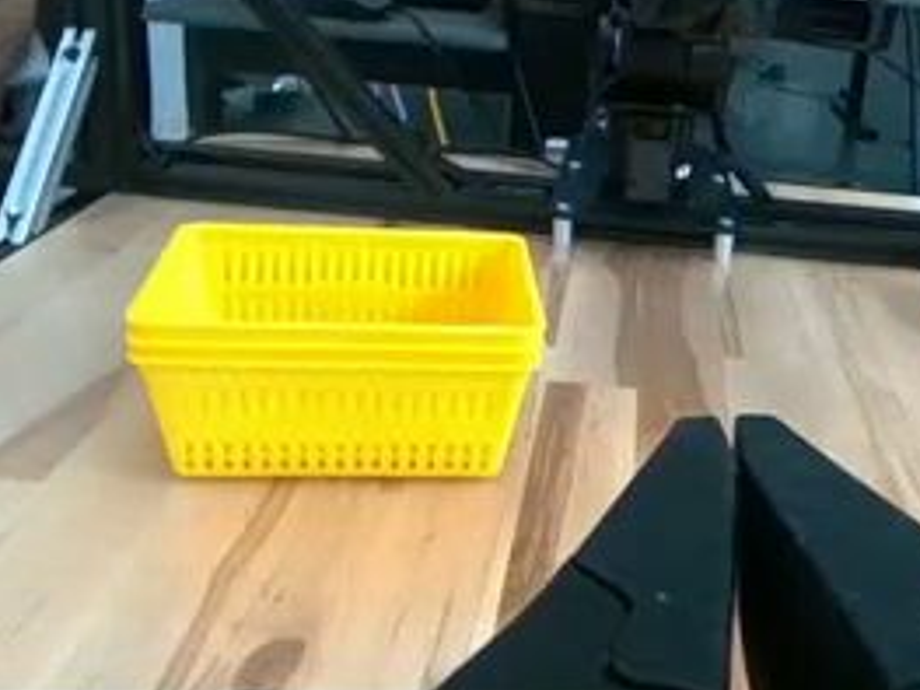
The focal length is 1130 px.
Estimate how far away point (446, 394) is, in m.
0.435
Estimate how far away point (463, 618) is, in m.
0.384
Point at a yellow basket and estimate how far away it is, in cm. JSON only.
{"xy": [334, 341], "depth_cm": 41.6}
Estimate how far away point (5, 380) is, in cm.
50.8
